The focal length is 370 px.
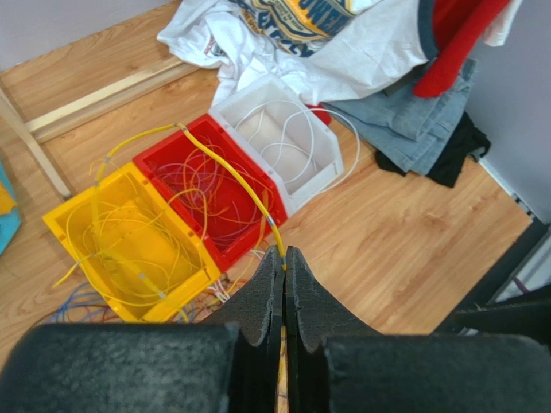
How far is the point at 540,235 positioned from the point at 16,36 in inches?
35.47

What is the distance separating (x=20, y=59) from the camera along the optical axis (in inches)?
22.56

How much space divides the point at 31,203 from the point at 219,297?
0.284 metres

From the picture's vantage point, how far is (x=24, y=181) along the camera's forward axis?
51.8cm

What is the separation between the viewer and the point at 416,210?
1.993 ft

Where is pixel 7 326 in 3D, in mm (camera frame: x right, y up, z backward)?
(-325, -146, -457)

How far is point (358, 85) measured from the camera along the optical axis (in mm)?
576

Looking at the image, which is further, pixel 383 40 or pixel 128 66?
pixel 128 66

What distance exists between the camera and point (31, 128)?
50.1 centimetres

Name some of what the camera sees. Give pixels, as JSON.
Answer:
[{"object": "thin yellow cable", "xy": [233, 176]}]

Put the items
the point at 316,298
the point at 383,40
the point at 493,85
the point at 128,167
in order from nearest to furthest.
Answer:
the point at 316,298 < the point at 128,167 < the point at 383,40 < the point at 493,85

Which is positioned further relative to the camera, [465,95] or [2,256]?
[465,95]

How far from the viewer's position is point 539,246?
2.059 ft

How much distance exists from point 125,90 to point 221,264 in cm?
30.3

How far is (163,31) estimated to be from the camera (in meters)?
0.610

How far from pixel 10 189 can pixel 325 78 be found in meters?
0.479

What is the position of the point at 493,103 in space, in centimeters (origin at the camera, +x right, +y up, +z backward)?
(37.9, 17.9, -63.3)

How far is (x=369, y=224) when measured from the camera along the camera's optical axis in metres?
0.585
